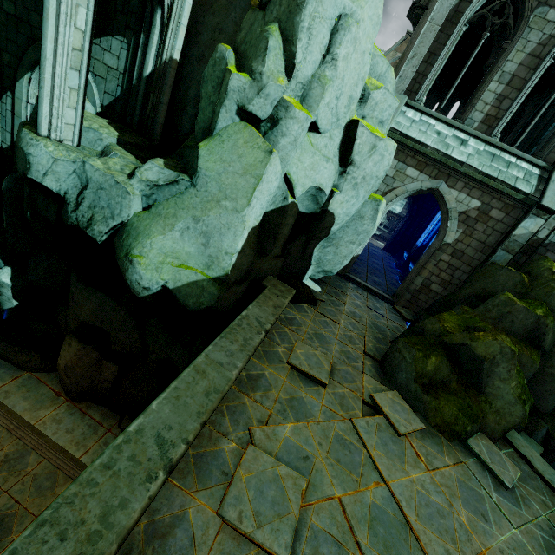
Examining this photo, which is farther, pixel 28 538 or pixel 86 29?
pixel 86 29

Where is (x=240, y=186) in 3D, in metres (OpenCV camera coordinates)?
(-0.85, -2.11, 6.39)

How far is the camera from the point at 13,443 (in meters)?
9.30

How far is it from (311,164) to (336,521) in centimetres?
758

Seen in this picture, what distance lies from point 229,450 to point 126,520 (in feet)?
6.06

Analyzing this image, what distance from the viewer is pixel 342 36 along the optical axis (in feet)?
20.4

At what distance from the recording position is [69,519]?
2473 millimetres

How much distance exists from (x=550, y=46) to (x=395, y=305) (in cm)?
1059

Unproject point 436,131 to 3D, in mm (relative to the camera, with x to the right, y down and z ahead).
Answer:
(6245, -5735, 10891)

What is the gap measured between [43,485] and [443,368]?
41.5 ft

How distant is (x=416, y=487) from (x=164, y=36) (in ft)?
42.0

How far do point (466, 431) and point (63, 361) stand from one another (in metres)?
12.3

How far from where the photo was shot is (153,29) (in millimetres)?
8078

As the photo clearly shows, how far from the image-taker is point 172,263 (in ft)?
22.0

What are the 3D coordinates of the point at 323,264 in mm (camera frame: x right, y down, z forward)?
(1763, -511, 10547)

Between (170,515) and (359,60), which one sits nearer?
(170,515)

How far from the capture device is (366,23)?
262 inches

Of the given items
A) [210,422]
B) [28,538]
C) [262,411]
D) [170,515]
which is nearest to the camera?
[28,538]

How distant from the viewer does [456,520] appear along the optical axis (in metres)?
4.85

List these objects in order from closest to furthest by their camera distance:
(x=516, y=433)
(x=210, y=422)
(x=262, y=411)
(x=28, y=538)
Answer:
(x=28, y=538)
(x=210, y=422)
(x=262, y=411)
(x=516, y=433)

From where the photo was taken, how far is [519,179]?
1038 cm

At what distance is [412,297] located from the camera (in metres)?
12.9

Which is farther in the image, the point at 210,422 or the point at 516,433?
the point at 516,433
